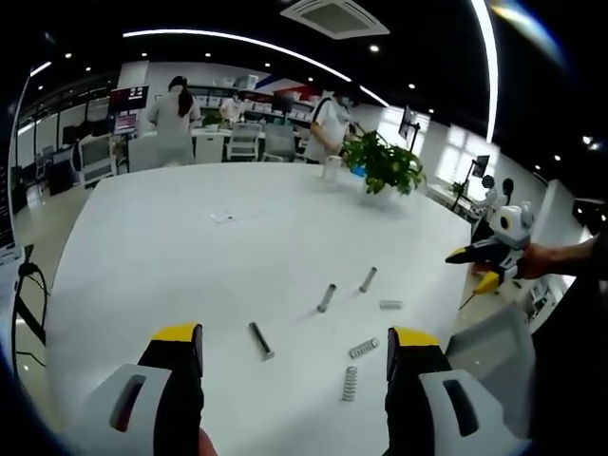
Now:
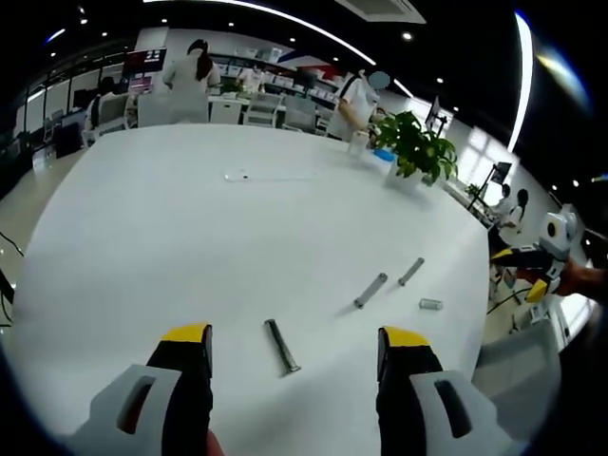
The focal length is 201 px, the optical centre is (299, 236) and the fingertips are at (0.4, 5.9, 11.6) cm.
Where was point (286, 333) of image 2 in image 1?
[265, 331]
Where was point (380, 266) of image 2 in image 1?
[343, 277]
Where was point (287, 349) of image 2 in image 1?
[265, 340]
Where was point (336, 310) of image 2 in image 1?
[305, 312]
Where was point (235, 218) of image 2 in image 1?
[224, 253]
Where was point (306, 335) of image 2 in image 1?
[282, 332]
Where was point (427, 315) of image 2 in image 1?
[389, 314]
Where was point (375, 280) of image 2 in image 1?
[328, 290]
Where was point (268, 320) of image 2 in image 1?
[251, 323]
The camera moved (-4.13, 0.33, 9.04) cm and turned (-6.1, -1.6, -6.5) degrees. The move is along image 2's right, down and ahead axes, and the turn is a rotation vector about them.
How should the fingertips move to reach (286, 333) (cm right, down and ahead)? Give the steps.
Match in image 1: (265, 331)
Lens distortion: too large to triangulate
Depth by eye ≈ 18.7 cm
Right of the camera ≈ -1.3 cm
Down from the camera ≈ 9.9 cm
From the fingertips = (right, down, depth) − fingertips = (-1.3, 9.9, 18.7) − (0.4, 5.9, 11.6) = (-1.7, 4.0, 7.1) cm
Between the fingers? no
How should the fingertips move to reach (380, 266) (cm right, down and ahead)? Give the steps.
Match in image 1: (343, 277)
Lens distortion: too large to triangulate
Depth by eye ≈ 31.8 cm
Right of the camera ≈ 13.8 cm
Down from the camera ≈ 5.1 cm
From the fingertips = (right, down, depth) − fingertips = (13.8, 5.1, 31.8) − (0.4, 5.9, 11.6) = (13.4, -0.8, 20.2) cm
Between the fingers? no
